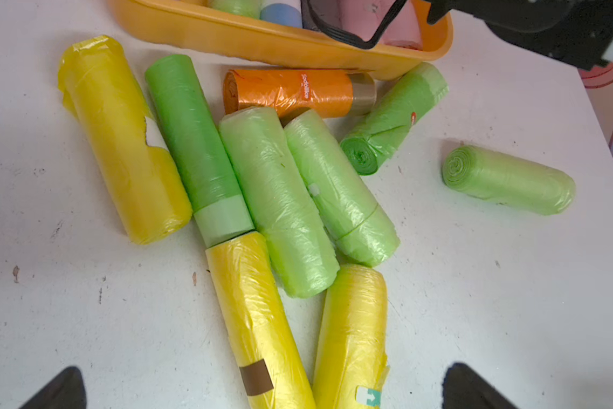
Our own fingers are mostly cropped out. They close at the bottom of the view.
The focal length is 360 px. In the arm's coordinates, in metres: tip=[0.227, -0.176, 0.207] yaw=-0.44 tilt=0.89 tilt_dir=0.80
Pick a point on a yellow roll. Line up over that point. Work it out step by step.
Yellow roll: at (98, 84)
Spot straight below the gripper: (159, 350)
Gap right in the image ≈ -0.065 m
Gap up in the image ≈ 0.166 m
Image right, in the arm's axes = (cos(yaw), sin(yaw)) = (cos(-0.44), sin(-0.44)) = (0.905, -0.426)
Image up, in the arm's axes = (-sin(yaw), cos(yaw)) = (0.426, 0.905)
Move = gap right * image right + gap up * image up = -0.065 * (0.905, -0.426) + 0.166 * (0.426, 0.905) = (0.012, 0.178) m
Goal = tip + move = (0.227, -0.176) + (0.012, 0.178) = (0.239, 0.002) m
Length of the move = sqrt(0.012^2 + 0.178^2) = 0.178 m
Lined up already (within 0.02 m)? 0.178 >= 0.02, so no
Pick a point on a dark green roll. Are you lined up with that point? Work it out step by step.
Dark green roll: at (191, 138)
Spot straight below the gripper: (159, 350)
Gap right in the image ≈ 0.005 m
Gap up in the image ≈ 0.143 m
Image right, in the arm's axes = (cos(yaw), sin(yaw)) = (cos(-0.44), sin(-0.44)) = (0.905, -0.426)
Image up, in the arm's axes = (-sin(yaw), cos(yaw)) = (0.426, 0.905)
Move = gap right * image right + gap up * image up = 0.005 * (0.905, -0.426) + 0.143 * (0.426, 0.905) = (0.065, 0.127) m
Goal = tip + move = (0.227, -0.176) + (0.065, 0.127) = (0.292, -0.049) m
Length of the move = sqrt(0.065^2 + 0.127^2) = 0.143 m
Lined up (within 0.02 m)? 0.143 >= 0.02, so no
